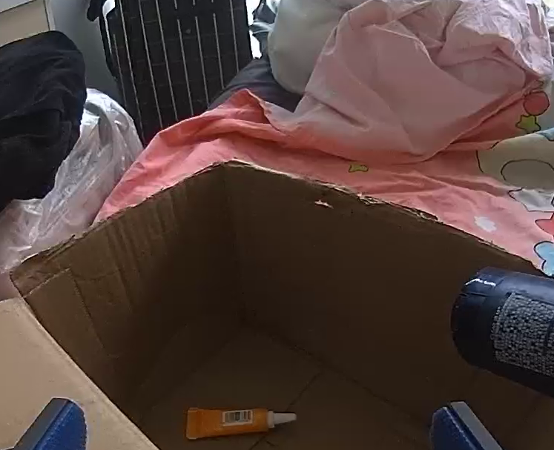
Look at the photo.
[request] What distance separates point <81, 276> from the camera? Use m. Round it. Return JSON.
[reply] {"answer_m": 0.23}
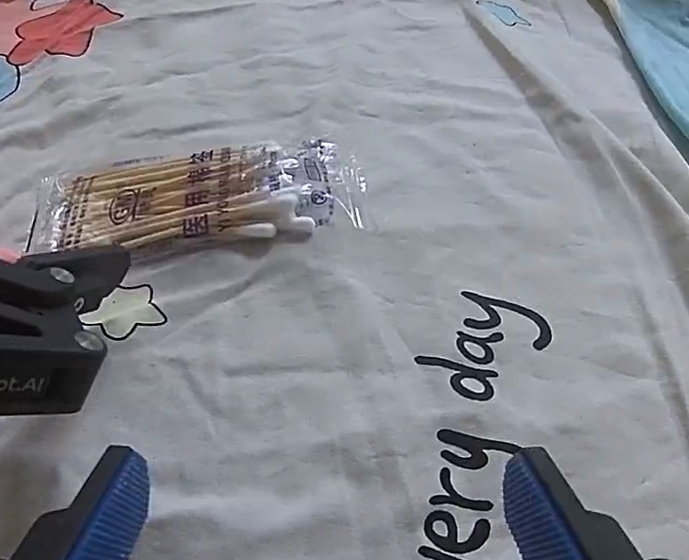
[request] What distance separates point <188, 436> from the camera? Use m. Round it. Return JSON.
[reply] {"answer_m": 0.17}
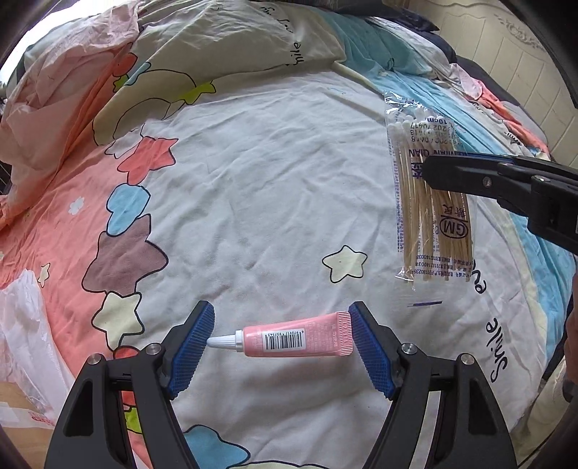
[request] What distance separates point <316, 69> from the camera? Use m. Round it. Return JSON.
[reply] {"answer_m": 0.30}
